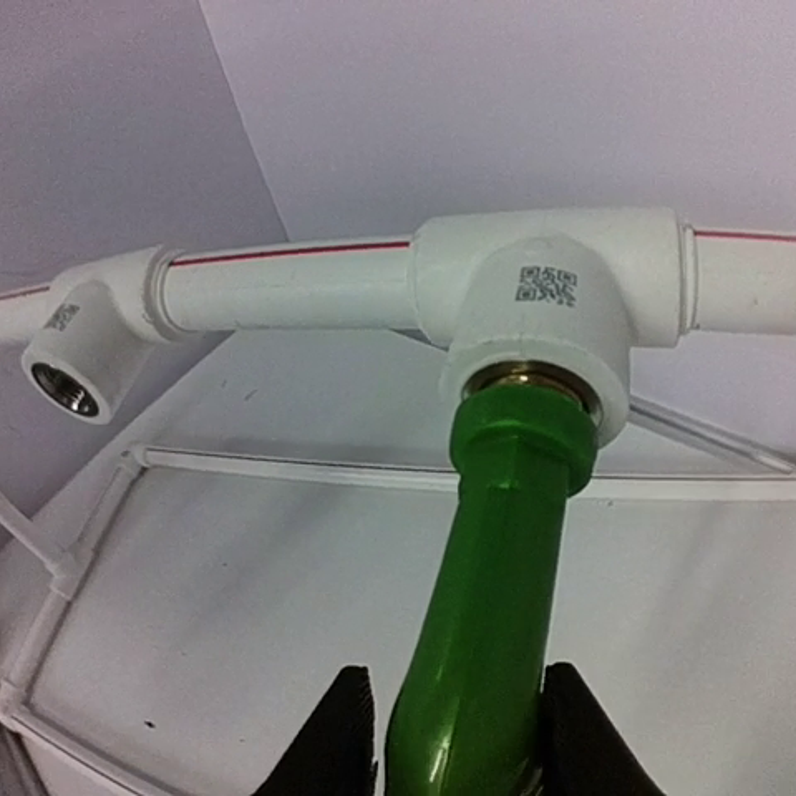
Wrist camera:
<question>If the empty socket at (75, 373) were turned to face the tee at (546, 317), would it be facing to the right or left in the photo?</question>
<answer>Right</answer>
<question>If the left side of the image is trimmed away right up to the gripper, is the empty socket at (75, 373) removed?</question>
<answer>Yes</answer>
